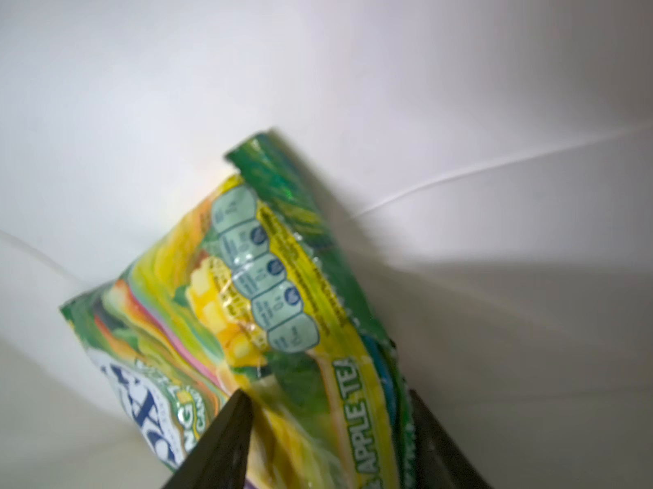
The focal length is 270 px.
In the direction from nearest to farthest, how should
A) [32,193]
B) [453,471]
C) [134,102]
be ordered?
1. [453,471]
2. [134,102]
3. [32,193]

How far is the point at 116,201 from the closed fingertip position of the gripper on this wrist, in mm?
101

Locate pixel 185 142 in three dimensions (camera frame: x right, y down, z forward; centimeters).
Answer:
(-4.0, -2.7, 8.1)

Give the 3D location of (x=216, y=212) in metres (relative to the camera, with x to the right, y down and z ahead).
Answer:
(-0.031, -0.008, 0.080)

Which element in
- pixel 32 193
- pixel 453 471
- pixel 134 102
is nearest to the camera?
pixel 453 471

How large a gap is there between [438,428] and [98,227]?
0.432 ft

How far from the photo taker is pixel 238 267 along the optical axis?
0.079m

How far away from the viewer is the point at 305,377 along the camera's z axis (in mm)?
74

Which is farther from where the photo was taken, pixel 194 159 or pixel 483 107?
pixel 194 159

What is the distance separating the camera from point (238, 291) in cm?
8.1

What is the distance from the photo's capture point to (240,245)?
3.07 inches

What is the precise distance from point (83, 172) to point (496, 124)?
0.125 m

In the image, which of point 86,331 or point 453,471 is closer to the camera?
point 453,471

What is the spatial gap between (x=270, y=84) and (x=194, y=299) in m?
0.064

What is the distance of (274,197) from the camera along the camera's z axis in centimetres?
7.4

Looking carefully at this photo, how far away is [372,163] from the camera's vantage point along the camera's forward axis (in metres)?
0.069

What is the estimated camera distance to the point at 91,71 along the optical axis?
78mm

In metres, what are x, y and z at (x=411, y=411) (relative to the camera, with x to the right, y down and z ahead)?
(0.025, 0.045, 0.078)

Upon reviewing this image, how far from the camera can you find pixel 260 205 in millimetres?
75

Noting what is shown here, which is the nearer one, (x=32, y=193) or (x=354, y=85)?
(x=354, y=85)

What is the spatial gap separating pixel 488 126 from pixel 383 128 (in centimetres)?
2.3

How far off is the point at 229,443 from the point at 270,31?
3.72 inches

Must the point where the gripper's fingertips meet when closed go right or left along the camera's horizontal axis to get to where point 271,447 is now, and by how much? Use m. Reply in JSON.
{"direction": "left", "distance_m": 0.021}

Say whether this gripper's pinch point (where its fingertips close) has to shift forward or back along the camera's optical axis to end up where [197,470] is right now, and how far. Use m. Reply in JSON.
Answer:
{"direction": "back", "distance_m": 0.032}

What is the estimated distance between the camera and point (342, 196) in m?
0.075

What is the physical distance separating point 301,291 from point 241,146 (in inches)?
1.48

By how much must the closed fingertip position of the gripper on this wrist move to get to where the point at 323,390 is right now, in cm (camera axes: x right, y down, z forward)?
(-0.5, -1.5, -2.2)
